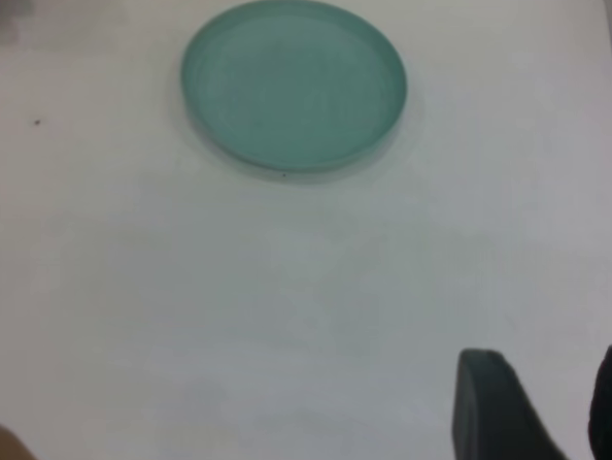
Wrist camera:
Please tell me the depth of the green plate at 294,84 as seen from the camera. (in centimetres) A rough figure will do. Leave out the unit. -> 58
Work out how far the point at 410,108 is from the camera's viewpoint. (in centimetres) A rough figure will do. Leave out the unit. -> 60
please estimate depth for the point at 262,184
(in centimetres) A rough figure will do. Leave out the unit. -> 53
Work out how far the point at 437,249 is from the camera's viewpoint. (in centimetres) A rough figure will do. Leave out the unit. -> 51
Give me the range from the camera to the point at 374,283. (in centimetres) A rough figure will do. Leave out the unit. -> 49
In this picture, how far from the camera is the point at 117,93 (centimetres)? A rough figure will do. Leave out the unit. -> 57
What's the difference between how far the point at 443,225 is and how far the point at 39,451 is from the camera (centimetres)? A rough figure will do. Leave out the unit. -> 13
